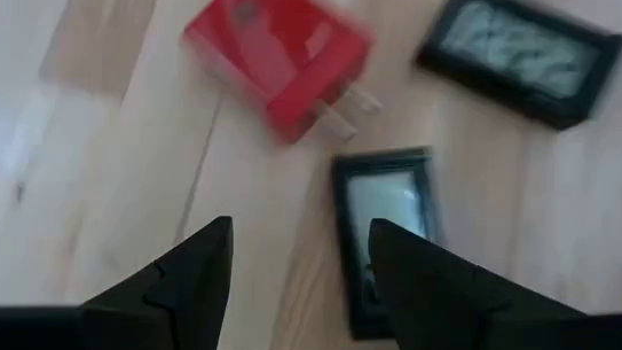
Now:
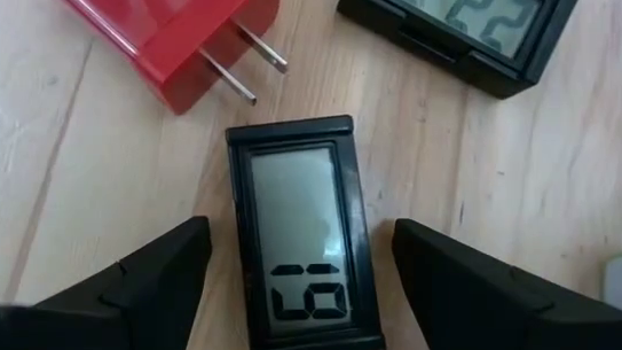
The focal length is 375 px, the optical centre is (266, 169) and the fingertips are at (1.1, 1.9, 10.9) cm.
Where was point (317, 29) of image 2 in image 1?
[397, 77]
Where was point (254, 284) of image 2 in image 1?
[352, 276]
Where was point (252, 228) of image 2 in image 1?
[351, 233]
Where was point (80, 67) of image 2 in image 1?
[214, 113]
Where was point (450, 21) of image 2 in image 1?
[513, 68]
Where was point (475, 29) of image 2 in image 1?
[536, 73]
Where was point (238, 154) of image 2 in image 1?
[340, 175]
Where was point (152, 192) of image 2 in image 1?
[269, 206]
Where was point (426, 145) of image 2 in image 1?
[493, 169]
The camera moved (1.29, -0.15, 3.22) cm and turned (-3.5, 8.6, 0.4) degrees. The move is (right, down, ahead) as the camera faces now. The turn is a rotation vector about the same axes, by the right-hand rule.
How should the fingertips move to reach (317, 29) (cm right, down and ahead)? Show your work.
Same point in image 1: (397, 77)
Lens distortion: small
Without the rotation = (397, 77) rotated by (3.5, -8.6, -0.4) degrees = (337, 56)
Disparity in y = 56 - 29 = 27 px
Pixels from centre = 56 - 169 = -113 px
Depth = (focal length * move down - pixels from centre * move ahead) / disparity = (375 * (-0.15) - (-113) * 3.22) / 27 = (-56.25 - (-363.86)) / 27 = 307.61 / 27 = 11.4 cm
Right of the camera = (x - centre x) * depth / focal length = (317 - 266) * 11.4 / 375 = 1.6 cm
Down from the camera = (y - centre y) * depth / focal length = (29 - 169) * 11.4 / 375 = -4.3 cm
Offset = (right, down, depth) - fingertips = (1.6, -4.3, 11.4) - (1.1, 1.9, 10.9) = (0.5, -6.2, 0.5) cm
Between the fingers? no
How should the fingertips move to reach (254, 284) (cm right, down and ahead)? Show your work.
Same point in image 1: (352, 276)
Lens distortion: small
Without the rotation = (352, 276) rotated by (3.5, -8.6, -0.4) degrees = (294, 249)
Disparity in x = 294 - 254 = 40 px
Pixels from centre = 294 - 266 = 28 px
Depth = (focal length * move right - pixels from centre * move ahead) / disparity = (375 * 1.29 - 28 * 3.22) / 40 = (483.75 - 90.16) / 40 = 393.59 / 40 = 9.8 cm
Right of the camera = (x - centre x) * depth / focal length = (254 - 266) * 9.8 / 375 = -0.3 cm
Down from the camera = (y - centre y) * depth / focal length = (284 - 169) * 9.8 / 375 = 3.0 cm
Offset = (right, down, depth) - fingertips = (-0.3, 3.0, 9.8) - (1.1, 1.9, 10.9) = (-1.4, 1.1, -1.1) cm
Between the fingers? yes
